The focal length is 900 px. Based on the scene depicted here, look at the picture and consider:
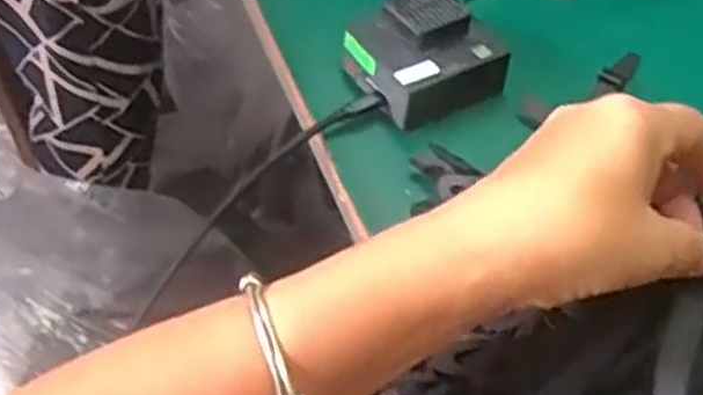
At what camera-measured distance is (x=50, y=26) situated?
0.906 metres

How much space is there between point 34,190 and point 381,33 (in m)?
0.613

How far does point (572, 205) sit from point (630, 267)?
0.109 feet

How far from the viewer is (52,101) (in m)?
0.979

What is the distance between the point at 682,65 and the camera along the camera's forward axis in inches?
24.49

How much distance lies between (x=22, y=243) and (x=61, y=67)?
0.726 feet

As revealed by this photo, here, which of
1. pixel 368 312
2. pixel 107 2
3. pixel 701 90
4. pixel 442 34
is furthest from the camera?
pixel 107 2

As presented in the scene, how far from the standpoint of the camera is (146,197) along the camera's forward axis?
111.7 centimetres

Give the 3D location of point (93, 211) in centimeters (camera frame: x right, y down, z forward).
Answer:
(-31.1, 1.7, 108.0)

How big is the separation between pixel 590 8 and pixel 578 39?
2.4 centimetres

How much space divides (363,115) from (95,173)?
585mm

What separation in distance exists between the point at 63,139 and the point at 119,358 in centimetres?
77.7

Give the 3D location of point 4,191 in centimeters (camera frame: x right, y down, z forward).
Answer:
(-37.6, -0.6, 96.8)

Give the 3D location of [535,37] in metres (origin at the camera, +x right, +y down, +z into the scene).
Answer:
(0.124, -0.108, 0.613)

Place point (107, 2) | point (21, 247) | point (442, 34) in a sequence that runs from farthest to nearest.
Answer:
1. point (21, 247)
2. point (107, 2)
3. point (442, 34)

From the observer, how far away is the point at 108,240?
110.7cm

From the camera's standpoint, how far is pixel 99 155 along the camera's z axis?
3.363 ft

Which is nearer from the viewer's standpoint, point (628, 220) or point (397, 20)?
point (628, 220)

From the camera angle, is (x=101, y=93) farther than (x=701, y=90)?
Yes

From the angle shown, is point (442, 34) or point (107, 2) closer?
point (442, 34)

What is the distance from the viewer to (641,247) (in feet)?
1.010

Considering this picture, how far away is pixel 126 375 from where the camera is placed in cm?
28.1

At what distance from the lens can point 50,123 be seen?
1.036 meters
